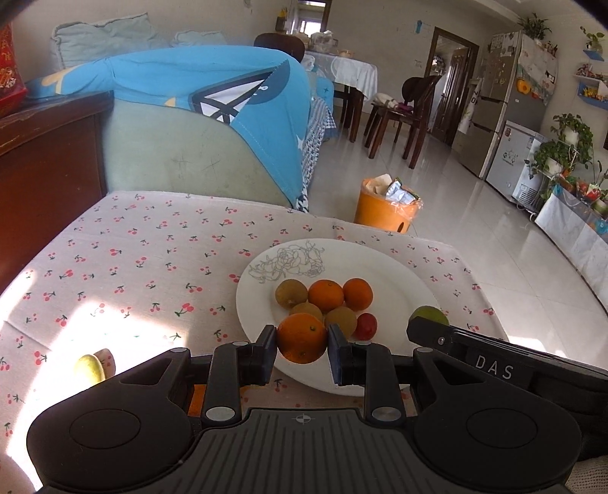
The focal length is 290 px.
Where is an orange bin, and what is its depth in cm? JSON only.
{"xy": [376, 211], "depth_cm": 79.9}
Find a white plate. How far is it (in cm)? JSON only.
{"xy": [399, 292], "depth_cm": 30.3}
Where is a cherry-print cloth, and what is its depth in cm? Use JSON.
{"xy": [140, 278], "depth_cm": 25.9}
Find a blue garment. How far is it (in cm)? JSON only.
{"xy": [254, 89], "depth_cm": 30.8}
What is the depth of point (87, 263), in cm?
25.5
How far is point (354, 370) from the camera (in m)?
0.10
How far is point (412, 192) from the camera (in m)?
0.78
